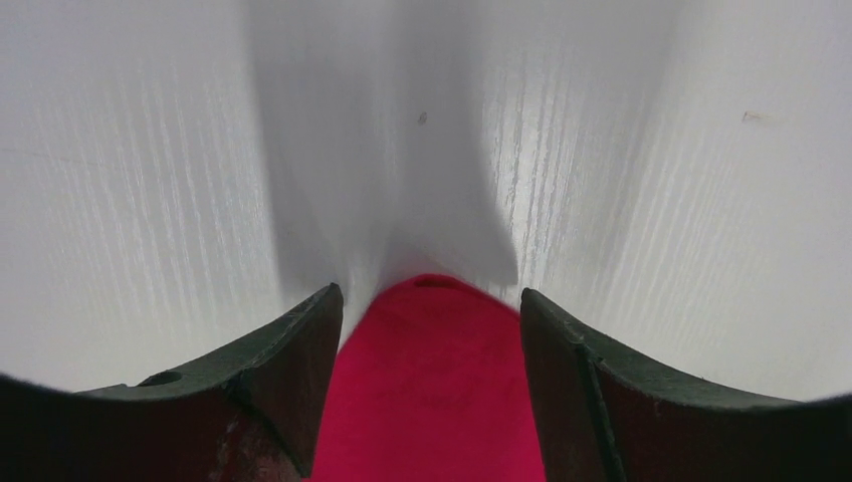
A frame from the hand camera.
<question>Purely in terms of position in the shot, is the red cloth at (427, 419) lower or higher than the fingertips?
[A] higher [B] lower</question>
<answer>B</answer>
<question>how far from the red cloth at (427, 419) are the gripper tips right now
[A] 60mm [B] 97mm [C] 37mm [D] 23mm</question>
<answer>A</answer>
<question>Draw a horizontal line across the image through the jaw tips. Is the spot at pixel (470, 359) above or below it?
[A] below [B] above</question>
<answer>A</answer>
